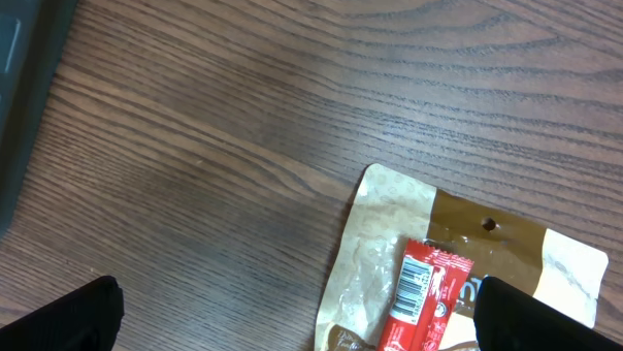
Question: In a per-half count of items, which half's total, right or left, does the red wrapper add to?
Answer: right

Question: To close the sideways distance to the brown snack pouch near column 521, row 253, should the arm shift right or left as seen by the wrist camera?
Answer: right

Question: A gripper heading camera-right to come level with the red wrapper halts here. Which error is this, stopped short or overshot?
Answer: stopped short

